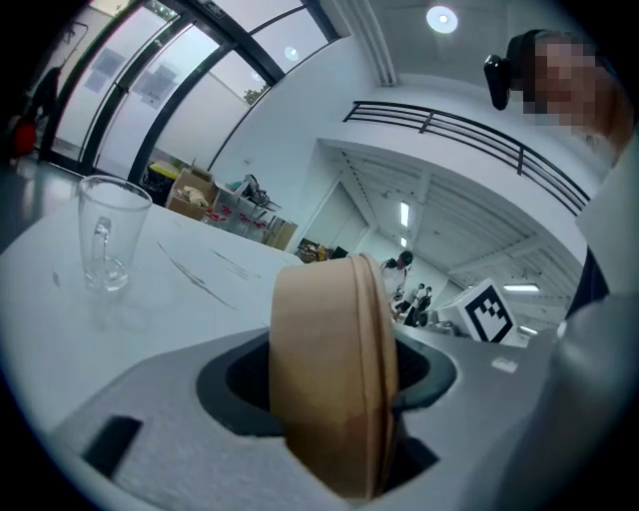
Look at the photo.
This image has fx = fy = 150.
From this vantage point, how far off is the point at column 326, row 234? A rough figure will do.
Roughly 447 cm.

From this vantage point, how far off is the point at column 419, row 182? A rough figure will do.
Roughly 223 cm.

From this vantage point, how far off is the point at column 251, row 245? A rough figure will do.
Roughly 47 cm.

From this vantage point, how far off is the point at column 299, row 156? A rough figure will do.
Roughly 246 cm.

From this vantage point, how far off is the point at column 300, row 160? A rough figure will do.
Roughly 252 cm.

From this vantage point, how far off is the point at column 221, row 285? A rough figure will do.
Roughly 22 cm.

